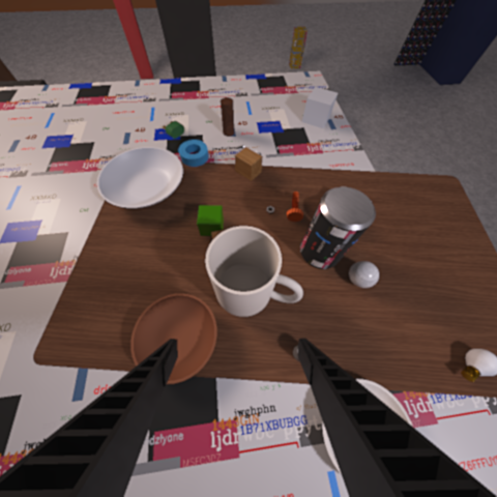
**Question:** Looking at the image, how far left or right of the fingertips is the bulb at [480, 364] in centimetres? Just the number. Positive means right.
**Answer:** +29.8

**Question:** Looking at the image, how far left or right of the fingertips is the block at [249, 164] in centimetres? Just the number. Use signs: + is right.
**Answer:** +1.9

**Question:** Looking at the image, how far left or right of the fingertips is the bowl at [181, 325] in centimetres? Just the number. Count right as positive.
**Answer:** -8.1

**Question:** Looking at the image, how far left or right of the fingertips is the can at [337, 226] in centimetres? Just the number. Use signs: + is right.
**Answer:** +11.4

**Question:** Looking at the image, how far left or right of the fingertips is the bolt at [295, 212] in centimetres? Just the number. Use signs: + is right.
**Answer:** +9.7

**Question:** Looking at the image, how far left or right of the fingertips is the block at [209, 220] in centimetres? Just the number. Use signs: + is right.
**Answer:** -4.7

